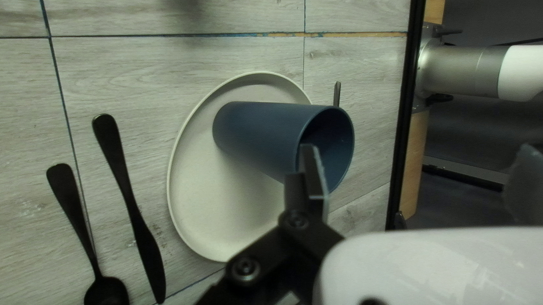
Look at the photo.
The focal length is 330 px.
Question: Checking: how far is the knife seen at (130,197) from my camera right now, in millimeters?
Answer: 352 millimeters

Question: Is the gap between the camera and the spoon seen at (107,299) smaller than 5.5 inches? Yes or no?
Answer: No

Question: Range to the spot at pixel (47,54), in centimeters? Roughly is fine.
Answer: 28 centimeters

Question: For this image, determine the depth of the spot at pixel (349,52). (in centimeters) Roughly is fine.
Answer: 54 centimeters

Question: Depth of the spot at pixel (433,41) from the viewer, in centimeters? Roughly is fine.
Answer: 71 centimeters

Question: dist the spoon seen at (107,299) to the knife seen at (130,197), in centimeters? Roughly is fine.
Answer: 11 centimeters

